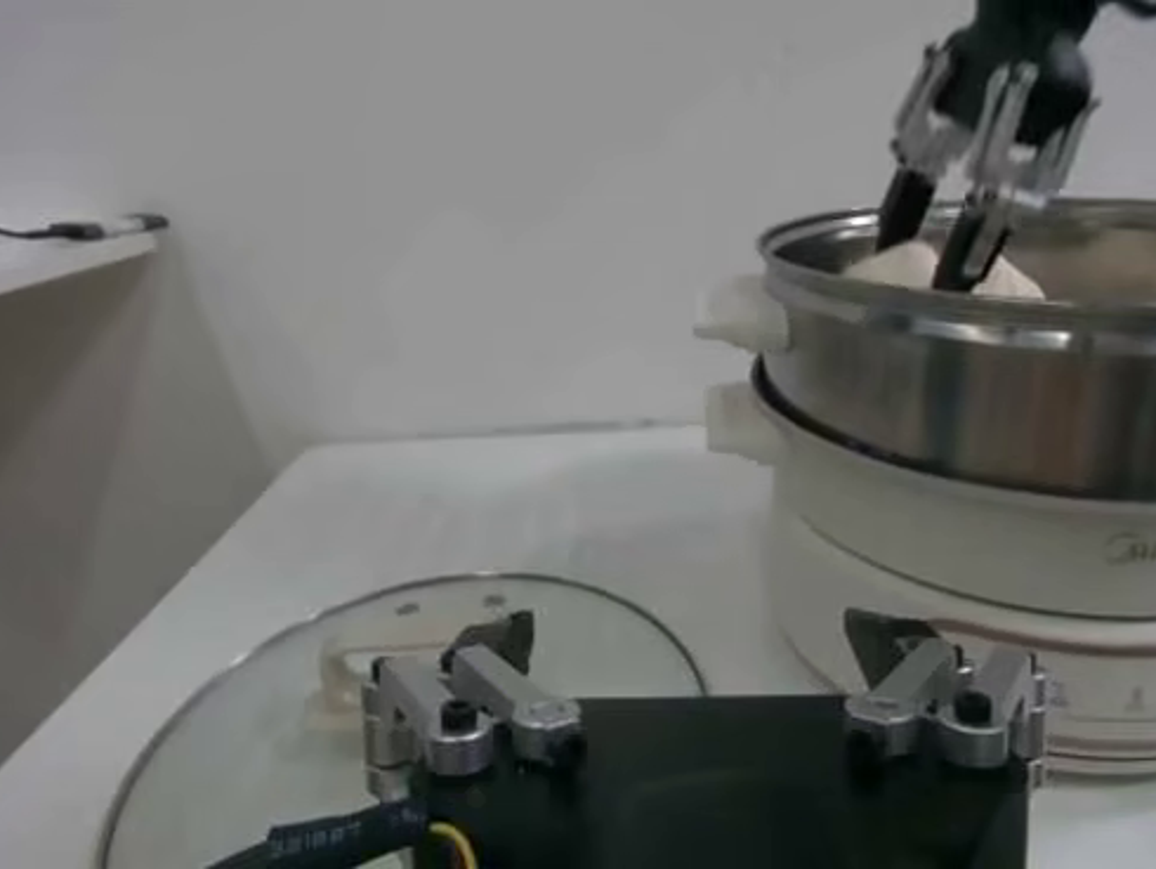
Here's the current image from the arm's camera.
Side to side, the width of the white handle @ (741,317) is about 43 millimetres.
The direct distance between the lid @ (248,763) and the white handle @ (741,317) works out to 325 millimetres.
